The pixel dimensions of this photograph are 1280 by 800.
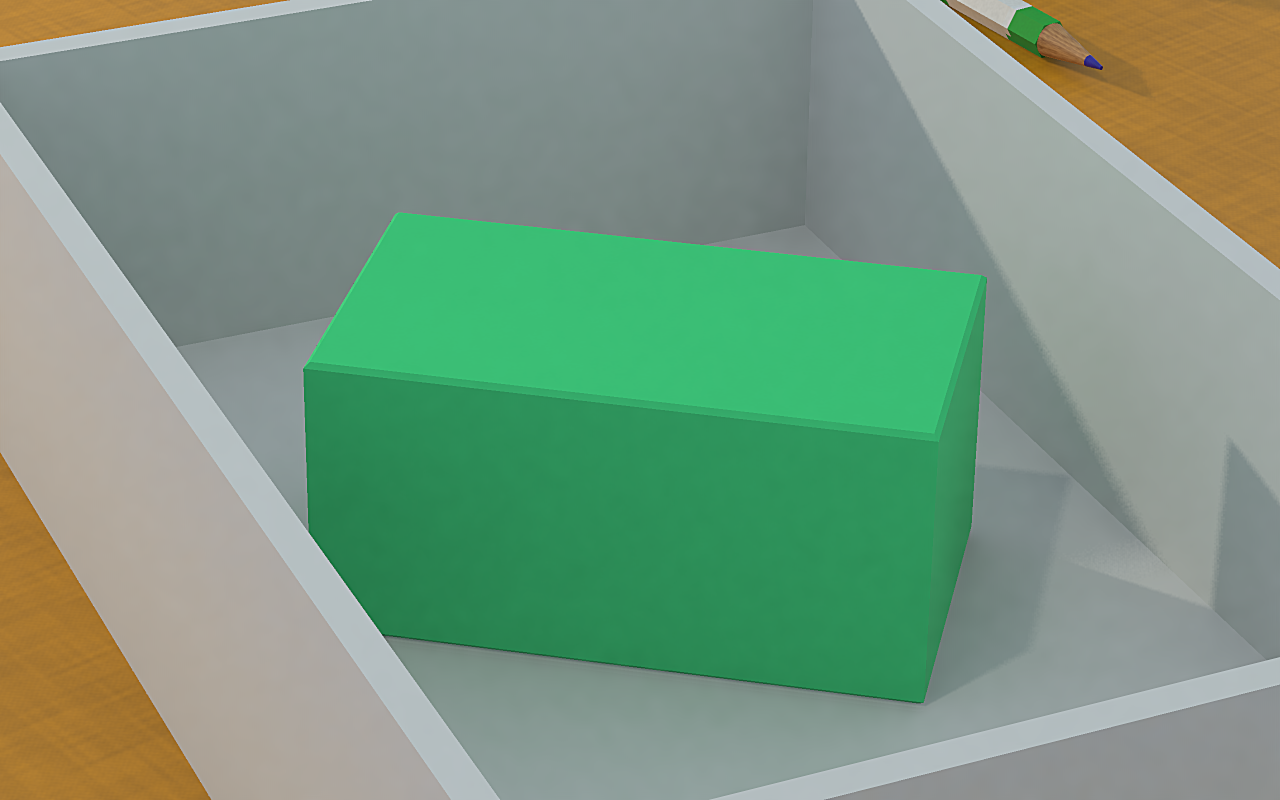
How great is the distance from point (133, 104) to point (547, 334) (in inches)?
5.06

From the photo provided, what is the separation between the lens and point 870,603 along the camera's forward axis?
0.714 meters

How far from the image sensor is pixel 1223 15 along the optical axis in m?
1.004

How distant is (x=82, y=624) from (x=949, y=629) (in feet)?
0.537

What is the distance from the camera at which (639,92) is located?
857 millimetres

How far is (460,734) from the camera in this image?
713mm

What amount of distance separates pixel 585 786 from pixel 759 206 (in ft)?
0.719

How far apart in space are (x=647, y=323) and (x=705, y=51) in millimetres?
144

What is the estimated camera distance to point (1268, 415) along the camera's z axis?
72.0 cm

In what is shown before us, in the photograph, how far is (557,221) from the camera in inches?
34.00

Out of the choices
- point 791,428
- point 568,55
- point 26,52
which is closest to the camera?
point 791,428

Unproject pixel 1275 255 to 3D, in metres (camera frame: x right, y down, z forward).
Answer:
(0.142, -0.032, 0.888)

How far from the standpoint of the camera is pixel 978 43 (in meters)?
0.804

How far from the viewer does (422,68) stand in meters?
0.832

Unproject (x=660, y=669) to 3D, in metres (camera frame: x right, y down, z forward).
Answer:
(0.004, 0.050, 0.731)

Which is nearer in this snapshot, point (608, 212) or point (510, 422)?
point (510, 422)

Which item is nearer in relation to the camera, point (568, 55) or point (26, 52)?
point (26, 52)
